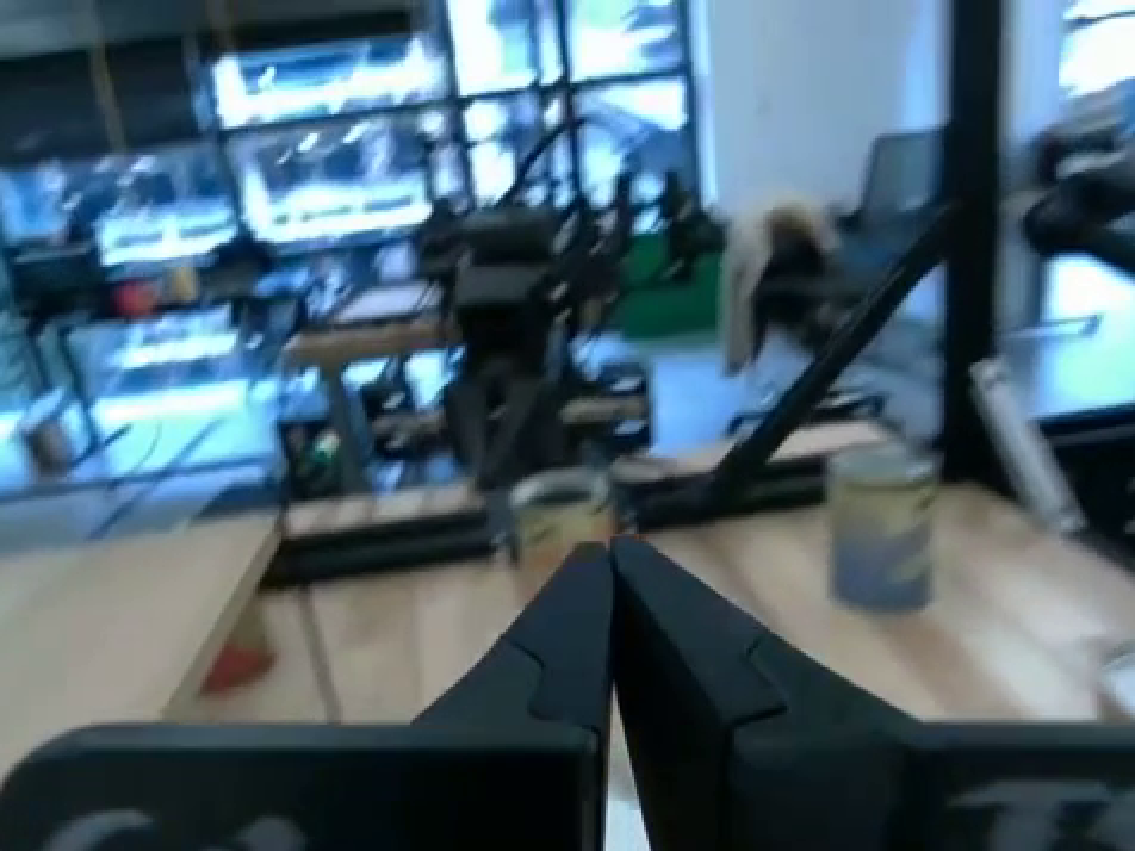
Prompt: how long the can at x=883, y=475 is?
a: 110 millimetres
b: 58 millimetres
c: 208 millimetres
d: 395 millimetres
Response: a

